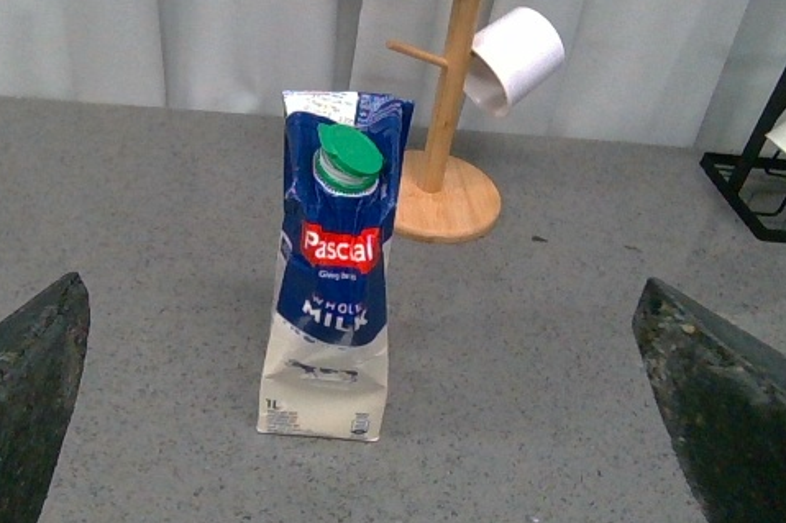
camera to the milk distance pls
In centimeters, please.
29.8

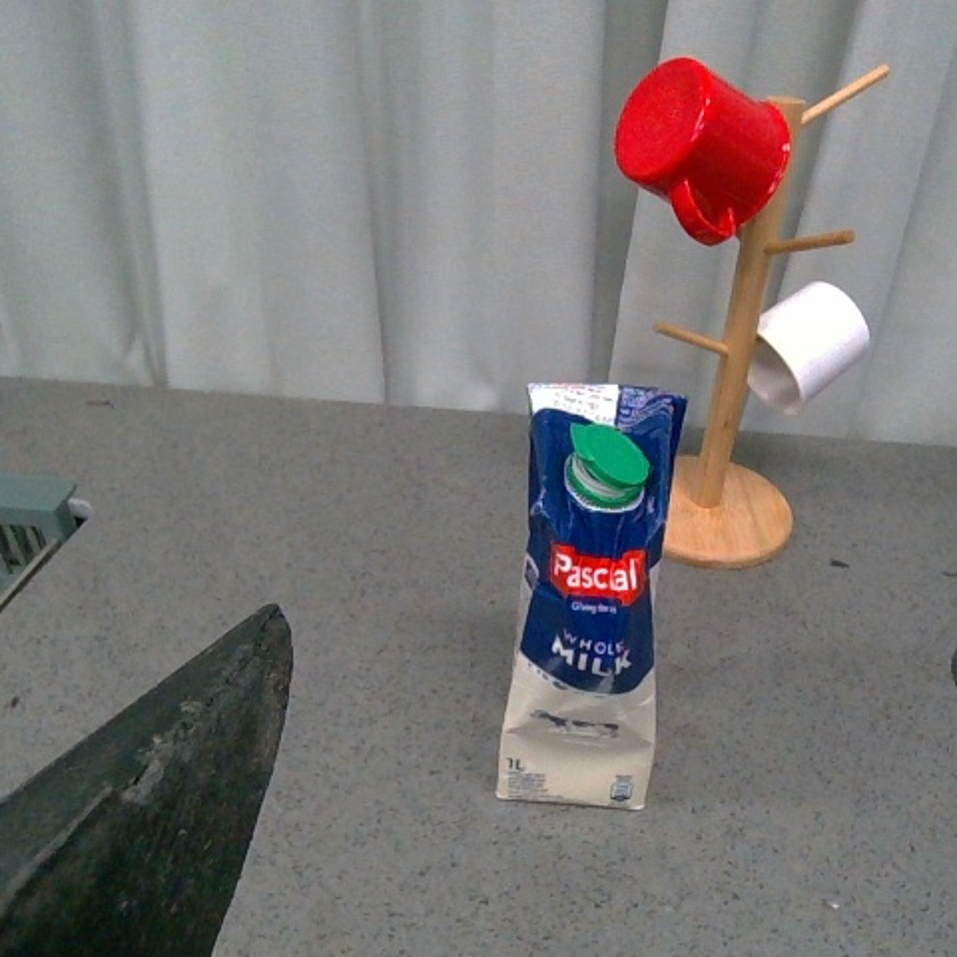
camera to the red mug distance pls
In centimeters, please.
39.5

